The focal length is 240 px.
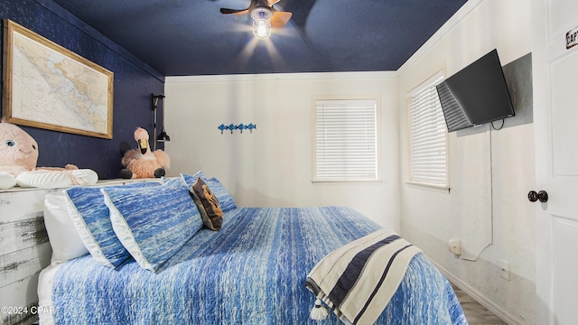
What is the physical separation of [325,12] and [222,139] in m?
2.13

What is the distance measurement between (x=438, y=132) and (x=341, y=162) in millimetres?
1281

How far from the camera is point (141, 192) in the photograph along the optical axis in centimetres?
131

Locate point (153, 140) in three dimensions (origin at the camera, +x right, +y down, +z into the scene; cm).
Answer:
(-186, -31, 329)

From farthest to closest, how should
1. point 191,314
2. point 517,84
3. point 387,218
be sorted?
point 387,218, point 517,84, point 191,314

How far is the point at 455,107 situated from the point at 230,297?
7.37 ft

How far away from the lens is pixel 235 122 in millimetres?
3459

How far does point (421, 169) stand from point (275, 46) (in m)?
2.24

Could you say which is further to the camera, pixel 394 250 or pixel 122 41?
pixel 122 41

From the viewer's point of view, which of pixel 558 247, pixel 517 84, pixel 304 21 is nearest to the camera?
pixel 558 247

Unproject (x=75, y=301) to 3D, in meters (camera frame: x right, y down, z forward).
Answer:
(-0.97, 0.63, 1.08)

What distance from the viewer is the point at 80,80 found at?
2.10 m

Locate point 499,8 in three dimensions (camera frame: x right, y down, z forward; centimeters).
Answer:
(153, -111, 172)

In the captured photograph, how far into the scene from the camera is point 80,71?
2.10 m

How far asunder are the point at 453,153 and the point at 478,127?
1.21 feet

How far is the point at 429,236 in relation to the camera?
2.64 metres

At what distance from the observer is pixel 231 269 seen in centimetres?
110

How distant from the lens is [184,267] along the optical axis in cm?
112

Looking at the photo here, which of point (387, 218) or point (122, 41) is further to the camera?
point (387, 218)

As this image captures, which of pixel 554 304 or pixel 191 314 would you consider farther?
pixel 554 304

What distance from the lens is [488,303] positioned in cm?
183

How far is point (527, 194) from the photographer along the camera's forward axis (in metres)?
1.44

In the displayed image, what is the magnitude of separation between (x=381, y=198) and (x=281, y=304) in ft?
8.84
